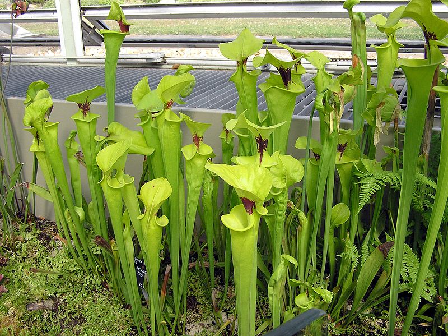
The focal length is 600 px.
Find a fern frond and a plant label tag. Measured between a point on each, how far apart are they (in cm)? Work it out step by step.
Fern frond: pixel (375, 184), depth: about 123.4 cm
Plant label tag: pixel (140, 271), depth: about 146.3 cm
Difference in the image plane: about 56.2 cm
Depth difference = 146.3 - 123.4 = 22.9 cm
Straight-line distance = sqrt(difference in the image plane^2 + depth difference^2) = sqrt(56.2^2 + 22.9^2) = 60.7 cm
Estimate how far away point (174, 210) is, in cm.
133.1
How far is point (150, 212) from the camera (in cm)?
120.6
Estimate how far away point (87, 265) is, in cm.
164.7
